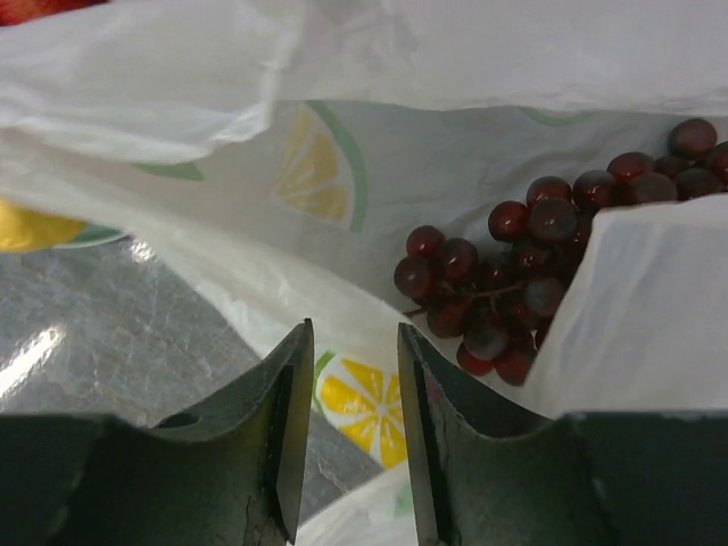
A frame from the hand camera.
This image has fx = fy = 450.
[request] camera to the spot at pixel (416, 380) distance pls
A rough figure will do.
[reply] Looks like 10 cm.
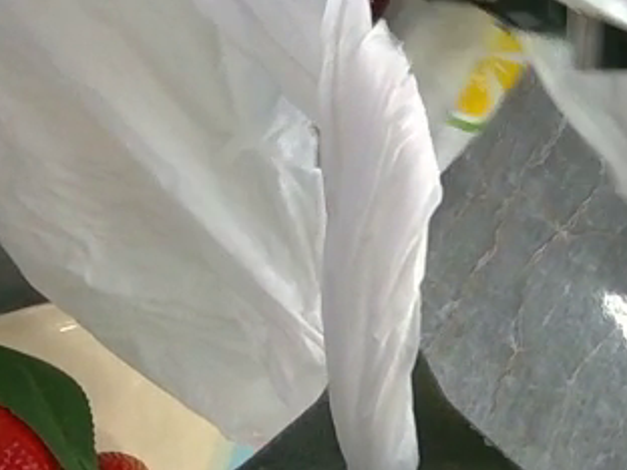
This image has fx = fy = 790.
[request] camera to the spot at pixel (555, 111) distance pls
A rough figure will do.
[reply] Looks like 42 cm.
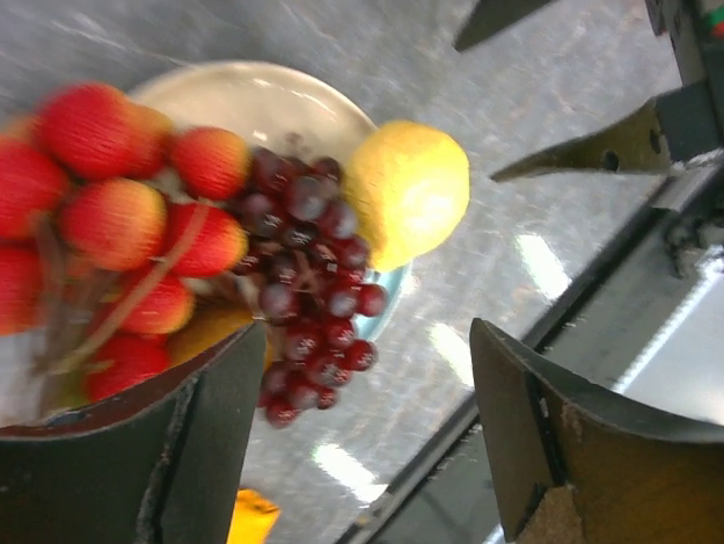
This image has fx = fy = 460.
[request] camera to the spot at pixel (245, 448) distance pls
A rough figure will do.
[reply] Looks like 13 cm.
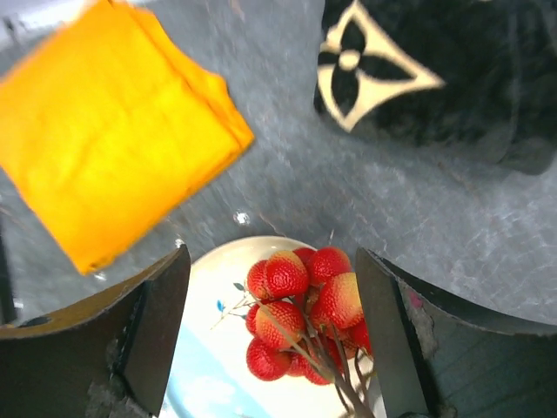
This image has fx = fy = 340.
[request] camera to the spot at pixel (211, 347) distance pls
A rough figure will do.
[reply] Looks like 33 cm.
